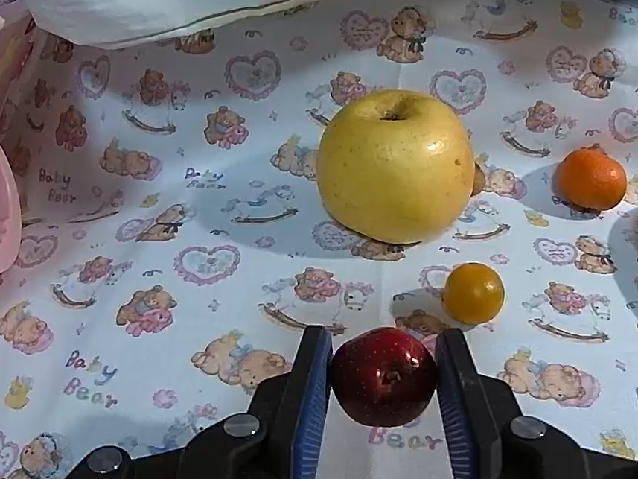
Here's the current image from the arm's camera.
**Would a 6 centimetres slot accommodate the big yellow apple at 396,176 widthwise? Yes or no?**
no

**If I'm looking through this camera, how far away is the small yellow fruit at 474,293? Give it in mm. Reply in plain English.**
The camera sees the small yellow fruit at 474,293 at a depth of 199 millimetres.

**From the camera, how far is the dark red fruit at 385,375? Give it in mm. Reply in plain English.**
Looking through the camera, the dark red fruit at 385,375 is about 108 millimetres away.

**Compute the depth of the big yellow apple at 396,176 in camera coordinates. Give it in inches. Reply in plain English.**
From where the picture was taken, the big yellow apple at 396,176 is about 8.4 inches away.

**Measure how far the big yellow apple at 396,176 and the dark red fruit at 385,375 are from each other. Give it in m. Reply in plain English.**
The segment joining the big yellow apple at 396,176 and the dark red fruit at 385,375 has a length of 0.121 metres.

